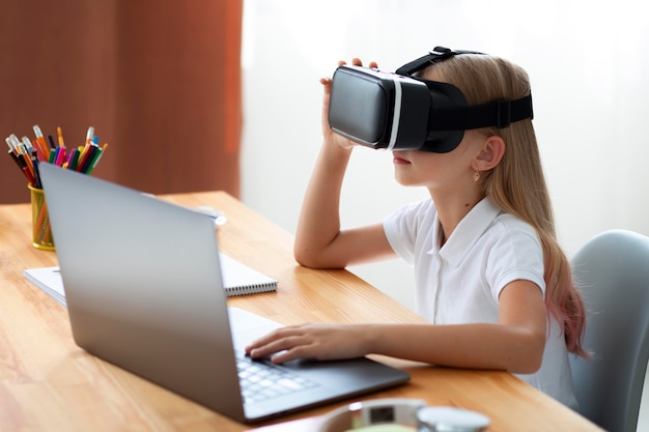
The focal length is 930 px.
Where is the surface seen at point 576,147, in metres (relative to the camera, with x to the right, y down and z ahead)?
(0.79, -0.21, 2.89)

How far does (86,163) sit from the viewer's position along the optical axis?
168cm

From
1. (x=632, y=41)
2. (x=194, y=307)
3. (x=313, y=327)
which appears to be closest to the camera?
(x=194, y=307)

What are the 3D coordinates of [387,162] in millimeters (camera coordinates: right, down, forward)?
(204, -175, 3016)

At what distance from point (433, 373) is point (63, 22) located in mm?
2188

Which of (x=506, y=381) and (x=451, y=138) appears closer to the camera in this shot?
(x=506, y=381)

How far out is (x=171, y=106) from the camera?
3.13m

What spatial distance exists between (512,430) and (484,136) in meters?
0.57

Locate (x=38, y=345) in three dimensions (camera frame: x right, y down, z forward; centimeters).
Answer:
(-37, 17, 120)

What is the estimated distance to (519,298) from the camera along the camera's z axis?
1.24 m

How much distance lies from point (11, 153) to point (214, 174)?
151 cm

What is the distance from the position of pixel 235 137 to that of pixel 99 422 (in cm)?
228

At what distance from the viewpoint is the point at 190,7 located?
303 cm

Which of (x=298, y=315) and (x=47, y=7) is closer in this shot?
(x=298, y=315)

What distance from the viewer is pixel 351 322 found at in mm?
1324

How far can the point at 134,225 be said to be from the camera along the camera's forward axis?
3.25 feet

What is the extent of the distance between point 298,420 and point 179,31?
2279 millimetres

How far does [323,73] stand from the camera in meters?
3.08

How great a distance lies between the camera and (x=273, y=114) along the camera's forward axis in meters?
3.17

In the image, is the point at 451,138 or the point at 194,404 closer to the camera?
the point at 194,404

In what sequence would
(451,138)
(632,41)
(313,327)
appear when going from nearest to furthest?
(313,327)
(451,138)
(632,41)

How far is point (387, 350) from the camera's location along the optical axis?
44.4 inches

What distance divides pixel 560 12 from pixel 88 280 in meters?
2.08
